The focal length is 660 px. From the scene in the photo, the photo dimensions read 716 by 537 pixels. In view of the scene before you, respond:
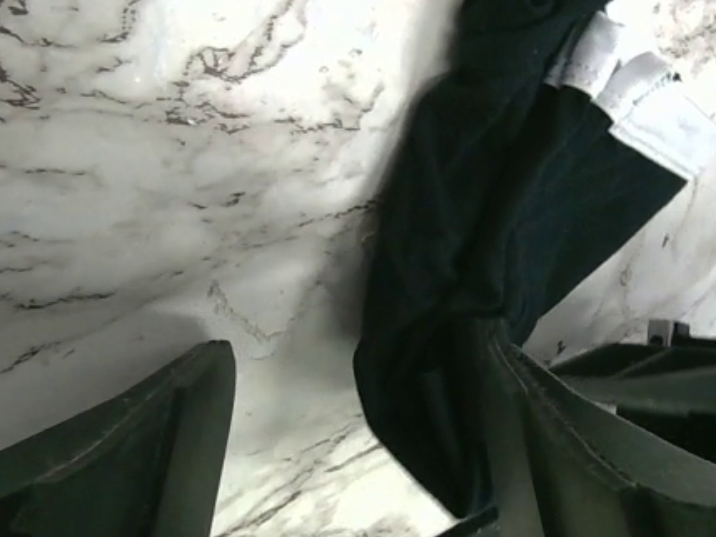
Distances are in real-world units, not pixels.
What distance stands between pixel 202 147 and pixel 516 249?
0.090m

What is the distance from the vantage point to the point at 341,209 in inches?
6.35

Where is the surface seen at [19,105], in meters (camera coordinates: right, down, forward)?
(-0.054, -0.026, 0.106)

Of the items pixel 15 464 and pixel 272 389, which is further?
pixel 272 389

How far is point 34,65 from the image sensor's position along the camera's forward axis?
10.4 centimetres

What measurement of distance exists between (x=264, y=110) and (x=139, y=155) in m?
0.027

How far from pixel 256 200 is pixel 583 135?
0.090m

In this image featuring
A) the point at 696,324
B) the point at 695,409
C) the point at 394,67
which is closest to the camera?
the point at 394,67

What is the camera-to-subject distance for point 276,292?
160 millimetres

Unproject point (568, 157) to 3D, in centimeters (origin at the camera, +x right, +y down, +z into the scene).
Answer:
(5.8, -3.0, 17.6)

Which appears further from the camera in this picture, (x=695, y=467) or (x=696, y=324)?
(x=696, y=324)

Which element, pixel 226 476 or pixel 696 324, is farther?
pixel 696 324

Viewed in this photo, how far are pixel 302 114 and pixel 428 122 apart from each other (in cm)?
3.3

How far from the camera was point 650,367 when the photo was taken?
9.26 inches

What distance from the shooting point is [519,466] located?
10.4 centimetres

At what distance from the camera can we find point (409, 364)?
17.0 centimetres

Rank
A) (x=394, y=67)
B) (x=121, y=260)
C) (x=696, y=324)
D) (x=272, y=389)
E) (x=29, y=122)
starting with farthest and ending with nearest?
(x=696, y=324) > (x=272, y=389) > (x=394, y=67) > (x=121, y=260) > (x=29, y=122)

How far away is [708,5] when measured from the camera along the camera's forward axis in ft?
0.755

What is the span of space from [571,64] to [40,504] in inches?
5.78

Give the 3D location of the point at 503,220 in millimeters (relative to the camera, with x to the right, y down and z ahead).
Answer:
(37, -12, 165)

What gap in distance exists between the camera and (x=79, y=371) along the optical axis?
5.33 inches

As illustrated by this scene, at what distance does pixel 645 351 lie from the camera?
254 millimetres
